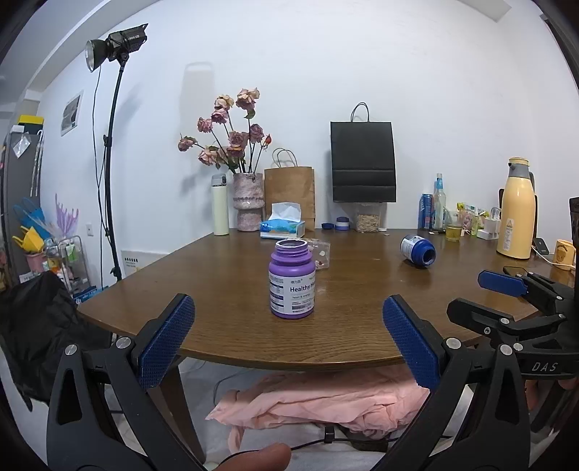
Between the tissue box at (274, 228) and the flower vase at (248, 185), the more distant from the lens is the flower vase.
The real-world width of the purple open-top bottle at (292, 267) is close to 58 mm.
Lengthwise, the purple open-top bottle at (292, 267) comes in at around 108 mm.
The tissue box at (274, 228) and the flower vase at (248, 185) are 231 mm apart.
